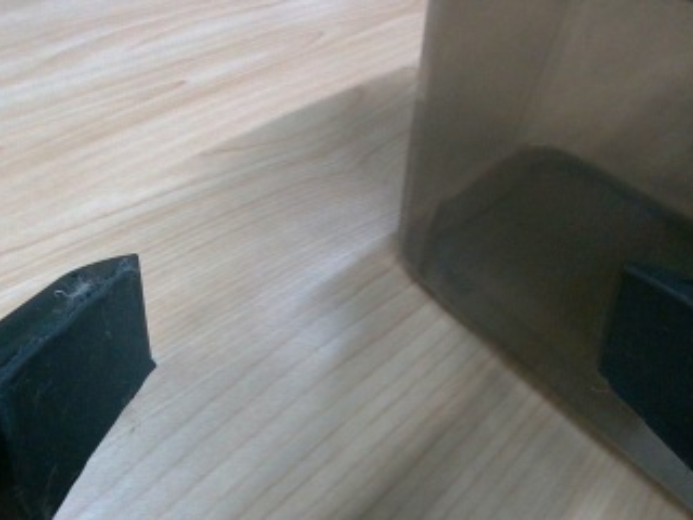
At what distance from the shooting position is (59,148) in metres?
0.206

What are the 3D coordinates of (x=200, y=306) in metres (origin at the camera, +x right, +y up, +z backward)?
(-0.051, -0.016, -0.162)

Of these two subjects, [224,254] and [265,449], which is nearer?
[265,449]

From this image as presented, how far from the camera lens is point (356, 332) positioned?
162 millimetres

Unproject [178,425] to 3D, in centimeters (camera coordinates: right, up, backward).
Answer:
(-5.0, -4.9, -13.6)

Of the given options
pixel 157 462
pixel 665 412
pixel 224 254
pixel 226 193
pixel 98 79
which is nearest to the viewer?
pixel 665 412

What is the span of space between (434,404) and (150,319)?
9.8 centimetres

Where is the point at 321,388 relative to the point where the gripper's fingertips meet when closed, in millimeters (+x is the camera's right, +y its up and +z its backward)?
(-13, -33, -35)

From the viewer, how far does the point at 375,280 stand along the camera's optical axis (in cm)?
17.7

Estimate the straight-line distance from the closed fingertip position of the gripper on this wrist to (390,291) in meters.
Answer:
0.062

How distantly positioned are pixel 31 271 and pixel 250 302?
0.080m

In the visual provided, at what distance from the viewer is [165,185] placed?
19.8 cm

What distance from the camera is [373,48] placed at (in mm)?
288

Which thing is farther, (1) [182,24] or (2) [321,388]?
(1) [182,24]

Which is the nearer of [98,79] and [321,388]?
[321,388]

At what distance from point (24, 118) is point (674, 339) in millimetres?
261

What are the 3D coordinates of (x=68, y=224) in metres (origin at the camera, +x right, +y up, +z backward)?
(-0.109, 0.014, -0.179)

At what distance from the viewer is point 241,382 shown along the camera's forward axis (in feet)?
0.482

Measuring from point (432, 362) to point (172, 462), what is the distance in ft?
0.280

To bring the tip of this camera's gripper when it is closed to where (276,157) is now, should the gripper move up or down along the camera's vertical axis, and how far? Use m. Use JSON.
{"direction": "up", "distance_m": 0.055}

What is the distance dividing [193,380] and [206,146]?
0.116 m

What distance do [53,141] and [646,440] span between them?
0.256m

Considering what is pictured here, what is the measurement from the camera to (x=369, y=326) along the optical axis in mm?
165

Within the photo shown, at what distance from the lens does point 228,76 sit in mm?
255

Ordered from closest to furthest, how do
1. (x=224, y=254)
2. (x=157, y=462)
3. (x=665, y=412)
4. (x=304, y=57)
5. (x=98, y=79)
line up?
(x=665, y=412), (x=157, y=462), (x=224, y=254), (x=98, y=79), (x=304, y=57)

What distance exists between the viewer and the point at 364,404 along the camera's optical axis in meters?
0.146

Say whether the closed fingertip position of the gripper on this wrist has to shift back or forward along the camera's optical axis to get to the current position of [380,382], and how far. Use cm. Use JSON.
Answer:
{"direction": "forward", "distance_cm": 3.8}
